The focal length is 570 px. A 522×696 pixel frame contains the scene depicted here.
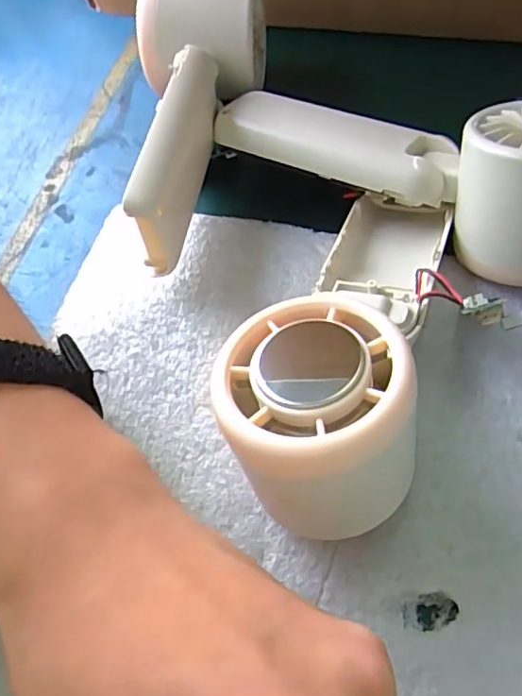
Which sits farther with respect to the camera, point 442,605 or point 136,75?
point 136,75

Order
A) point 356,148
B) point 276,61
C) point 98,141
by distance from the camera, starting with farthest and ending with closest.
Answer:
1. point 98,141
2. point 276,61
3. point 356,148

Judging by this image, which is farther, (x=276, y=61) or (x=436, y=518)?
(x=276, y=61)

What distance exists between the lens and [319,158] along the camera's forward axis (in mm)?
237

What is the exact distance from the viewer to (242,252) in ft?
0.826

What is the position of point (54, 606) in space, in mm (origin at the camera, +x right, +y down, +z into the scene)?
(-46, 58, 136)

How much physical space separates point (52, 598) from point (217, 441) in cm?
8.3

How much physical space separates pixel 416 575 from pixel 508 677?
0.037 m

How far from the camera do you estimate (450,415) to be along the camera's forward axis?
0.200 meters

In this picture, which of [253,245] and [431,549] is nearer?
[431,549]

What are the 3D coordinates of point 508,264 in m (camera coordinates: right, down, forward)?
(0.096, -0.032, 0.213)

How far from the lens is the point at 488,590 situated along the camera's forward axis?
0.578ft

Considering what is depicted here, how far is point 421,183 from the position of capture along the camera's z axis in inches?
8.68

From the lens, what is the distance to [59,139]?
1.372 m

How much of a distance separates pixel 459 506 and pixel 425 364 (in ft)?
0.172

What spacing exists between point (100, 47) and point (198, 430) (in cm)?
147.6

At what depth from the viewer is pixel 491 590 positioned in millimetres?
176

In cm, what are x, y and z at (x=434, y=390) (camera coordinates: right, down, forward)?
(6.4, 1.6, 20.6)

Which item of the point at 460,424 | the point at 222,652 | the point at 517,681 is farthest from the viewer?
the point at 460,424

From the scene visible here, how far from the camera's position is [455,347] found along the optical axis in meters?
0.213

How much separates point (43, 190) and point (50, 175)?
4.0 centimetres

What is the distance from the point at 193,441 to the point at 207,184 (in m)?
0.128

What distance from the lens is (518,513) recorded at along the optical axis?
0.604 feet
